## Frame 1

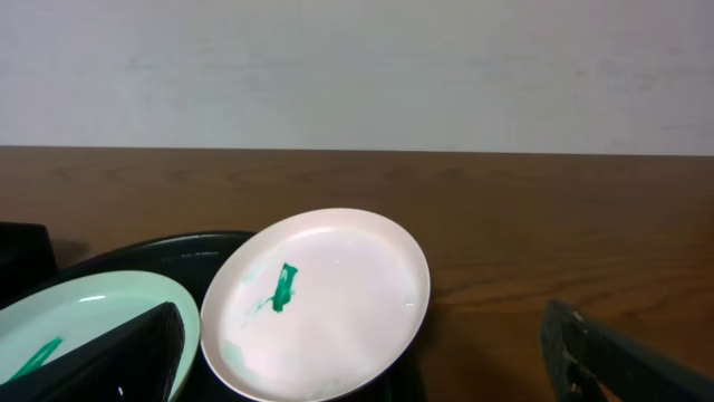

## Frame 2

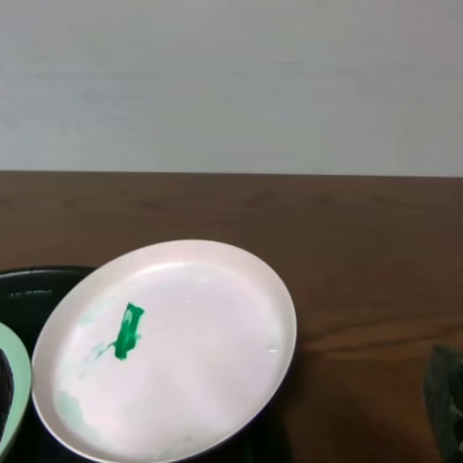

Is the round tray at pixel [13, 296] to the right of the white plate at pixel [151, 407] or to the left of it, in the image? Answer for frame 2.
left

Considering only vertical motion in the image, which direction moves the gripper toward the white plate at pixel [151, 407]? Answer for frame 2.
down

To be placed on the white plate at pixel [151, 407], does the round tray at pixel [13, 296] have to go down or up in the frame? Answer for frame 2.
down

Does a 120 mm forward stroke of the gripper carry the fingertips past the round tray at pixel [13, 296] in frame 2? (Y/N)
N.

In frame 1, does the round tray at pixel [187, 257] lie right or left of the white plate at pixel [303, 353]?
left

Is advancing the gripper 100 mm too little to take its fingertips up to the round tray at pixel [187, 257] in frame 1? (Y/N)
Y.

